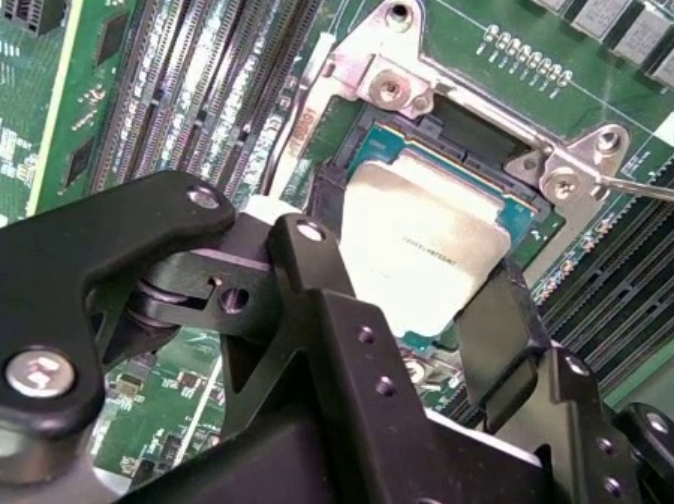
Question: Would you say point x=231, y=17 lies more than 32 centimeters from where the camera is? Reply YES or NO.
Answer: NO

Question: Camera-to-cpu at x=418, y=240 range? Tell me briefly.
Answer: Roughly 14.5 centimeters from the viewpoint.

Question: how far is the cpu at x=418, y=240 from point x=231, y=17 in real life
Tell me briefly.
Answer: About 6.5 centimeters, straight-line.

Question: At what distance from the camera does point x=670, y=174 appear? Answer in a sentence.
Answer: That's 13.9 centimeters.

